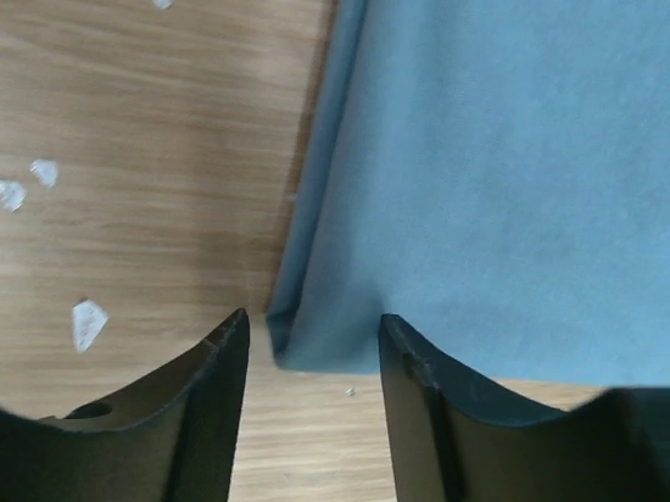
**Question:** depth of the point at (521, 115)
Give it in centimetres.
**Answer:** 14 centimetres

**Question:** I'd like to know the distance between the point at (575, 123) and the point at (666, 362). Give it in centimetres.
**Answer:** 12 centimetres

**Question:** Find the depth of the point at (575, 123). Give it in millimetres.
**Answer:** 149 millimetres

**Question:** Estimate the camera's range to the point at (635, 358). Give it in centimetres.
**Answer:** 19 centimetres

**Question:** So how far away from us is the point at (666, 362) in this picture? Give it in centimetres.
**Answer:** 20 centimetres

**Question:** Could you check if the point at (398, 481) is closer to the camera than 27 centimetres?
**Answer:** yep

